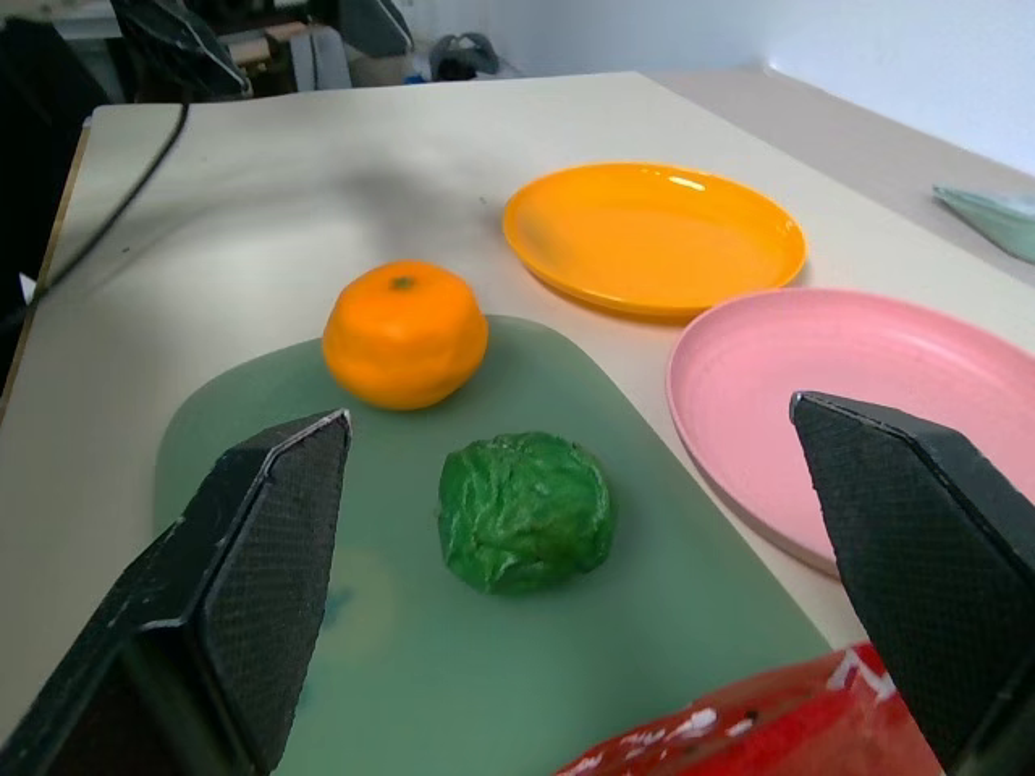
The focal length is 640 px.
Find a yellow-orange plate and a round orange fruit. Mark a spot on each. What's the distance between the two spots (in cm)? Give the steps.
Yellow-orange plate: at (634, 238), depth ≈ 44.1 cm
Round orange fruit: at (408, 327), depth ≈ 26.5 cm
Offset in the image plane ≈ 15.0 cm
Depth offset = 44.1 - 26.5 = 17.6 cm
Distance = √(offset in the image plane² + depth offset²) = √(15.0² + 17.6²) = 23.1 cm
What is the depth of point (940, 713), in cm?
6.8
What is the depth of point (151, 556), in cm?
6.2
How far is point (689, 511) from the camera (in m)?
0.265
